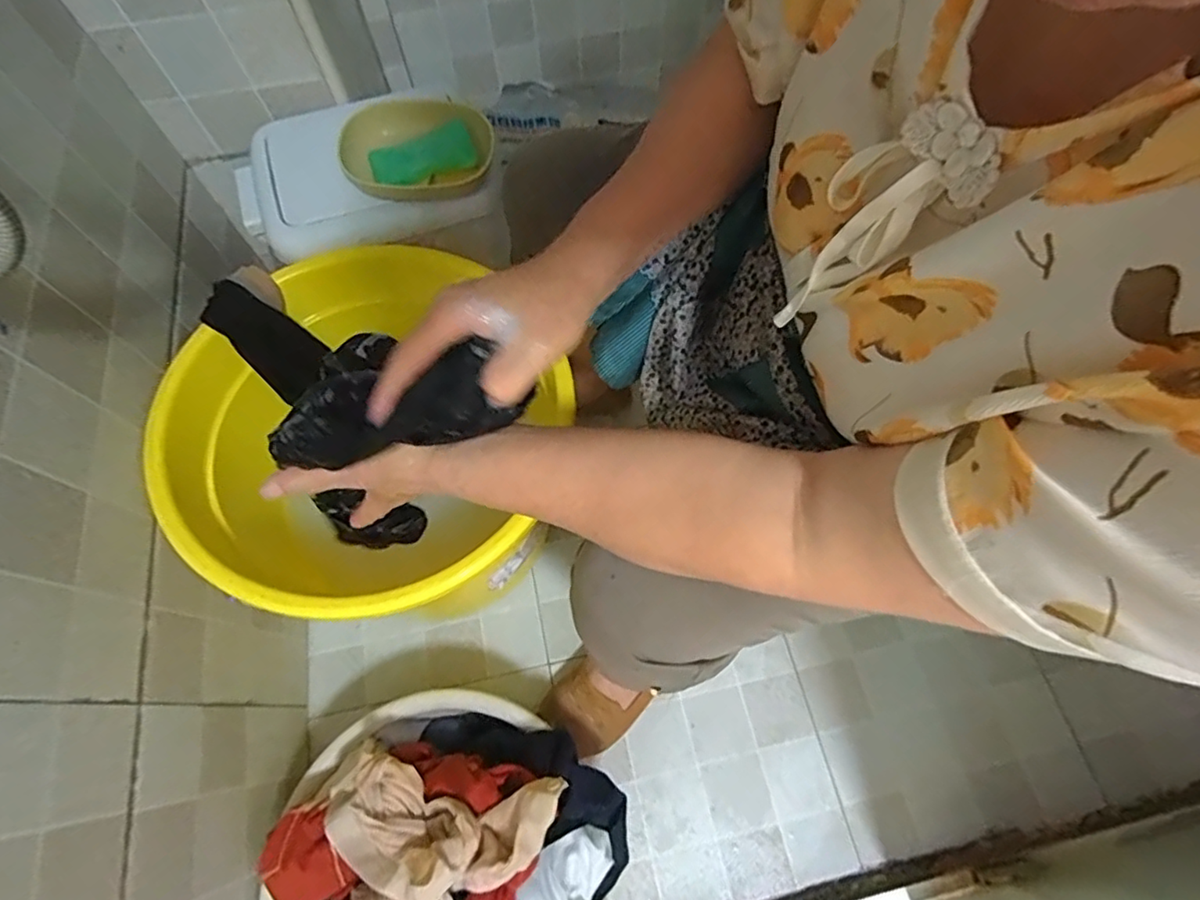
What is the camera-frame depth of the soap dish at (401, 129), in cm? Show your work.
Edge pixels: (338, 148), (494, 148)
True size parallel to the image plane ≈ 16.1 cm
Size in pixels = 494 - 338 = 156 px
Focal length ≈ 590 px
Depth = focal length · true size / size in pixels = 590 · 16.1 / 156 = 60.9 cm
